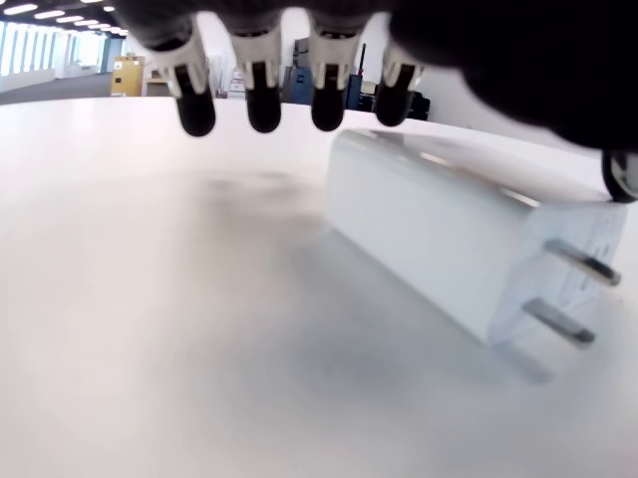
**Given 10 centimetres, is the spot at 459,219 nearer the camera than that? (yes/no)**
yes

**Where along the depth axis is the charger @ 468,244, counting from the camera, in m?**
about 0.072 metres

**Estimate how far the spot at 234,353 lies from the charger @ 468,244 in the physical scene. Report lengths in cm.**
about 4.4 centimetres

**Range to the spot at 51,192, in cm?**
about 11.5 centimetres

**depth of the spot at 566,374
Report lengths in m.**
about 0.066 metres

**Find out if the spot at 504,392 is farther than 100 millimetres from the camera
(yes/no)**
no

